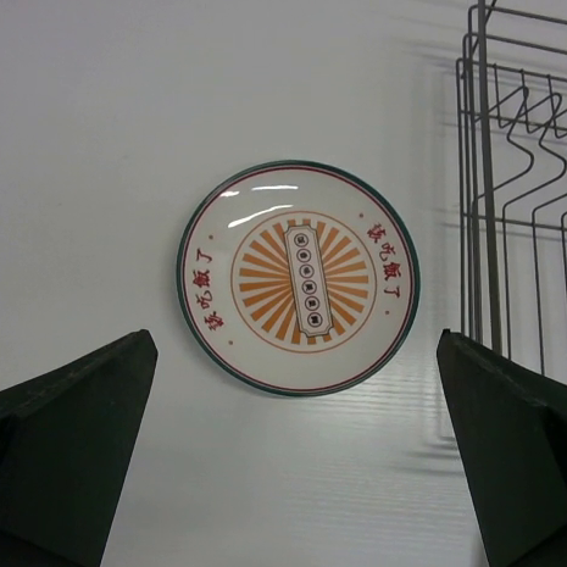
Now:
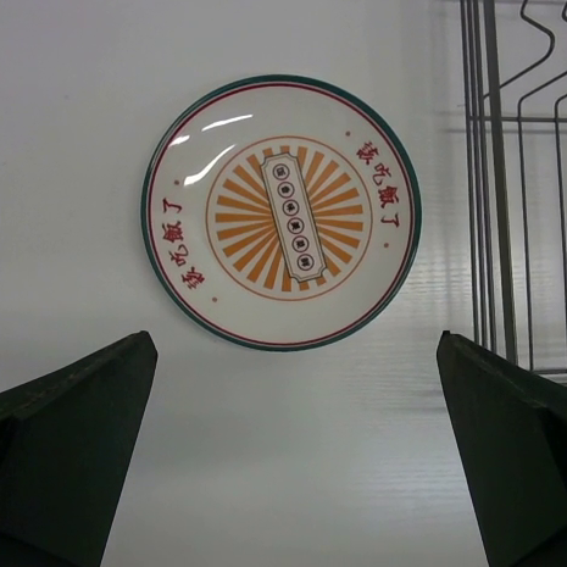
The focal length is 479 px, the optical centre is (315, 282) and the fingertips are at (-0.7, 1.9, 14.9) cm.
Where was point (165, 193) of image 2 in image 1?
[199, 244]
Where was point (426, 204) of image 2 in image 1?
[424, 282]
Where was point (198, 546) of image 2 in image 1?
out of view
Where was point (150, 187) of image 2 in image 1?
[188, 237]
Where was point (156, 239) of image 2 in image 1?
[187, 282]
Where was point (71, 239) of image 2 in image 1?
[108, 275]
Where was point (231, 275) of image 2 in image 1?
[248, 323]
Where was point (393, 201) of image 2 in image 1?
[395, 275]
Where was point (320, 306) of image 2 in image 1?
[324, 360]
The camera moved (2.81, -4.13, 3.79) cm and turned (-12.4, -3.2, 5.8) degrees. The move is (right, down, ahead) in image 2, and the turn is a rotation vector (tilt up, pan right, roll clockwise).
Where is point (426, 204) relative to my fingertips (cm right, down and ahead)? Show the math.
In image 1: (424, 282)
Lens distortion: small
With the camera's turn undone = (424, 282) rotated by (12.4, 3.2, -5.8) degrees = (450, 163)
Parallax in y = 163 − 204 = -41 px
Pixels from centre = 163 − 282 = -119 px
Depth = (focal length × move down − pixels from centre × move ahead) ÷ parallax = (479 × (-4.13) − (-119) × 3.79) ÷ (-41) = (-1978.27 − (-451.01)) ÷ (-41) = -1527.26 ÷ (-41) = 37.3 cm
Right of the camera = (x − centre x) × depth ÷ focal length = (426 − 315) × 37.3 ÷ 479 = 8.6 cm
Down from the camera = (y − centre y) × depth ÷ focal length = (204 − 282) × 37.3 ÷ 479 = -6.1 cm
From the fingertips = (right, down, depth) − fingertips = (8.6, -6.1, 37.3) − (-0.7, 1.9, 14.9) = (9.3, -8.0, 22.4) cm
Would closing now pinch that exact spot? no
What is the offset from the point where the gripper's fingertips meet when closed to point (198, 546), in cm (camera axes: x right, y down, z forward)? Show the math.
In image 1: out of view, so can't triangulate
Depth ≈ 34.1 cm
Right of the camera ≈ -8.4 cm
Down from the camera ≈ 19.0 cm
From the fingertips = (right, down, depth) − fingertips = (-8.4, 19.0, 34.1) − (-0.7, 1.9, 14.9) = (-7.7, 17.1, 19.2) cm
Would closing now pinch that exact spot? no
